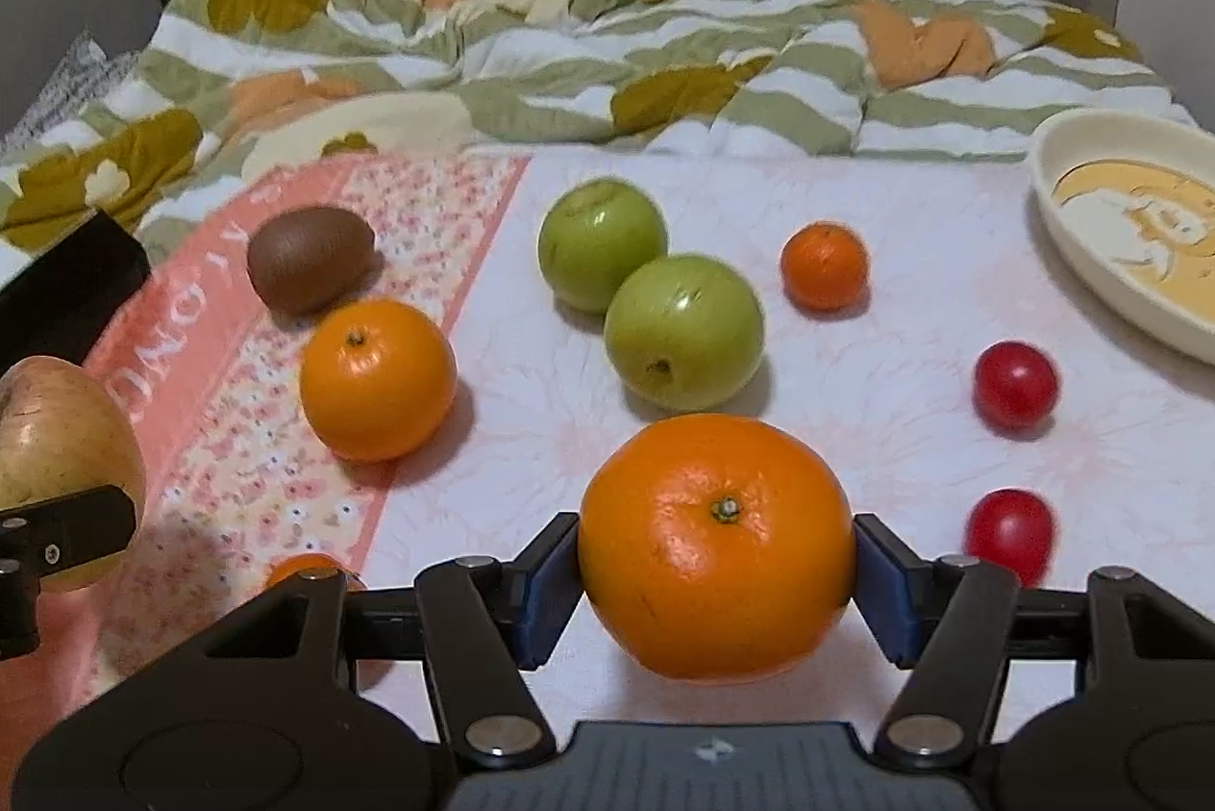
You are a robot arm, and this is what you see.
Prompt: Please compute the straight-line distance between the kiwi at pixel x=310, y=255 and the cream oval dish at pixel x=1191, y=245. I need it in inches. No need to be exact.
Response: 17 in

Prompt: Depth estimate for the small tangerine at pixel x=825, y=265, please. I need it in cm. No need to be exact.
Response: 27 cm

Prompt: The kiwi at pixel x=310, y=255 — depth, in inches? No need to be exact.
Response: 11 in

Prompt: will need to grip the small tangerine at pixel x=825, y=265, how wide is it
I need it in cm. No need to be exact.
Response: 4 cm

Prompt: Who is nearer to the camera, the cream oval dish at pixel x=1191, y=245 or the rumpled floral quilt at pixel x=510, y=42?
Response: The cream oval dish

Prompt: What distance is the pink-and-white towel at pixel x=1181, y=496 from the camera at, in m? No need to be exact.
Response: 0.22 m

